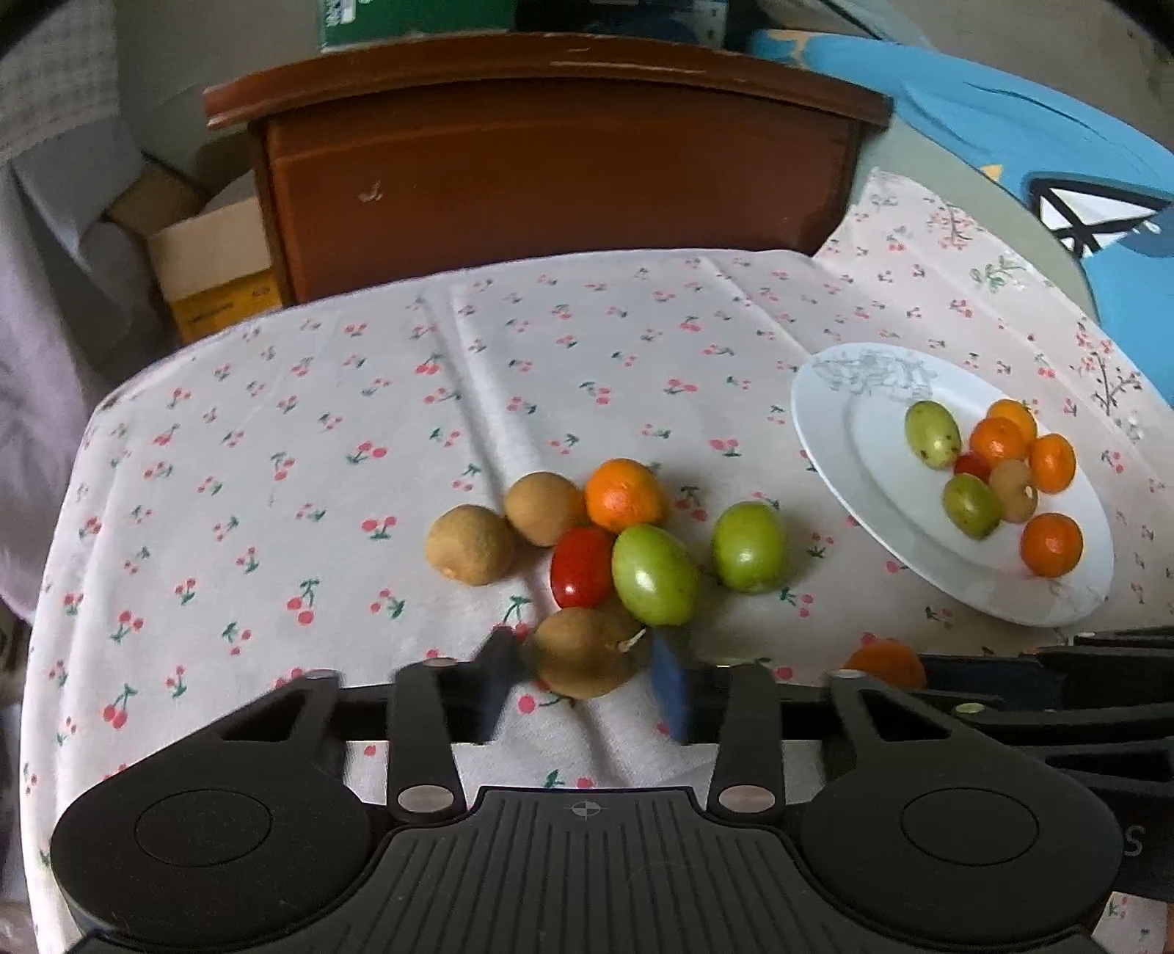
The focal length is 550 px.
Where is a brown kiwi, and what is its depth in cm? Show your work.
Pixel: (470, 541)
Edges: (429, 530), (512, 558)
Span in the image = √((512 − 429)² + (558 − 530)²) = 88 px
Actual span ≈ 3.0 cm
Depth = focal length × actual span / span in the image = 550 × 3.0 / 88 = 18.8 cm
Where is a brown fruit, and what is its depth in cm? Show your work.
Pixel: (544, 505)
Edges: (514, 527), (575, 486)
Span in the image = √((575 − 514)² + (527 − 486)²) = 73 px
Actual span ≈ 2.6 cm
Depth = focal length × actual span / span in the image = 550 × 2.6 / 73 = 19.6 cm
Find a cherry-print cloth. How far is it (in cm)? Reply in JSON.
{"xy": [258, 492], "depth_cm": 21.2}
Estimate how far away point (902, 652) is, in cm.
14.9
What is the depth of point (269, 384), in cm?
26.2
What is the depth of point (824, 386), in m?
0.27
